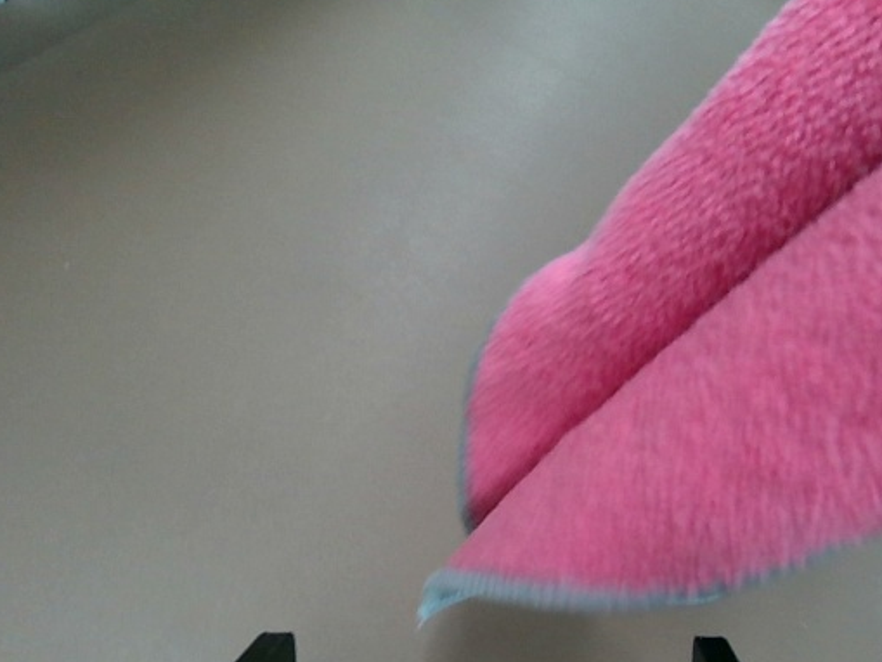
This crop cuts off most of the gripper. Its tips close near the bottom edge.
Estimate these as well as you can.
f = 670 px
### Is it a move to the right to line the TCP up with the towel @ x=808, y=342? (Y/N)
Y

